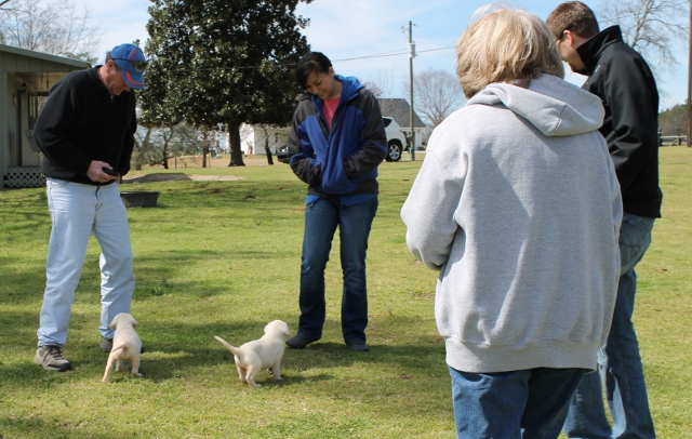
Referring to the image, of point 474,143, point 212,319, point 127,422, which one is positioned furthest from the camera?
point 212,319

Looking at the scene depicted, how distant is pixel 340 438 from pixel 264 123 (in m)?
28.5

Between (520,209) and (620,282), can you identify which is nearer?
(520,209)

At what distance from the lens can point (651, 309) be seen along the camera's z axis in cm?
562

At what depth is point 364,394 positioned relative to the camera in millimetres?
3828

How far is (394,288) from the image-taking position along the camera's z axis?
654 centimetres

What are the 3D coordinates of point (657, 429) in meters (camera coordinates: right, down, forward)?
(1.46, 0.99, 3.34)

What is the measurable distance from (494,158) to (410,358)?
9.20ft

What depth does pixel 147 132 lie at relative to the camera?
40062mm

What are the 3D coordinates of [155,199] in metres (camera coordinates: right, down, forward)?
(-3.52, -0.37, 13.15)

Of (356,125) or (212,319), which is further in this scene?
(212,319)

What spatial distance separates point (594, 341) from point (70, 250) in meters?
3.21

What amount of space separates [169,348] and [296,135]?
1615 mm

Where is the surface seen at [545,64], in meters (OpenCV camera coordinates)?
(0.54, -0.42, 1.94)

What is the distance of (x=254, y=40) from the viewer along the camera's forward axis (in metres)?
30.8

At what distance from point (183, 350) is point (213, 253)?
3.96 meters

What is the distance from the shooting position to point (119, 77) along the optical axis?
4250 millimetres

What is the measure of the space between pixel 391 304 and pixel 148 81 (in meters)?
28.2

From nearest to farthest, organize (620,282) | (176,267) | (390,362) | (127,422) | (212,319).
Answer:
(620,282)
(127,422)
(390,362)
(212,319)
(176,267)

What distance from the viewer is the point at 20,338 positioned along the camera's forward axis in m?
4.77

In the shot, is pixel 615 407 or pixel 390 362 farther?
pixel 390 362

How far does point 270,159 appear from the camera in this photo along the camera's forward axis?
39.1 meters

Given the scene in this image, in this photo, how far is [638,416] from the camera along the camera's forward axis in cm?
292
